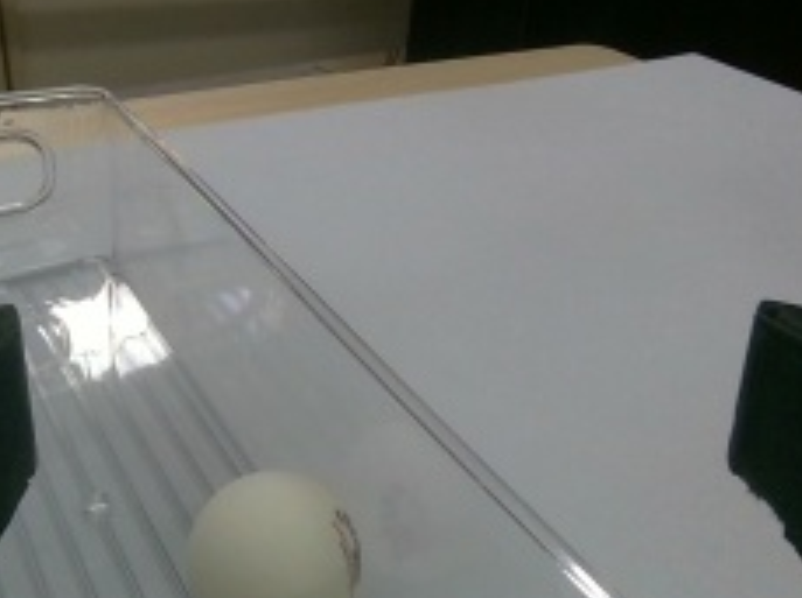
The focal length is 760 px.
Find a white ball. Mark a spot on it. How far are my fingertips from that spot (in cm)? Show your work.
Where the fingertips would meet: pixel (369, 337), depth ~ 11.4 cm
White ball: pixel (274, 550), depth ~ 16.5 cm
Ahead = object depth - fingertip depth = 16.5 - 11.4 = 5.1 cm
Right of the fingertips ~ -1.6 cm
Down from the fingertips ~ 5.0 cm
Straight-line distance = sqrt(ahead**2 + right**2 + down**2) = sqrt(5.1**2 + (-1.6)**2 + 5.0**2) = 7.3 cm
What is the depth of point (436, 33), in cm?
148.5
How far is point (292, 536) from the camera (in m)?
0.167
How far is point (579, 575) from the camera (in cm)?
12.4
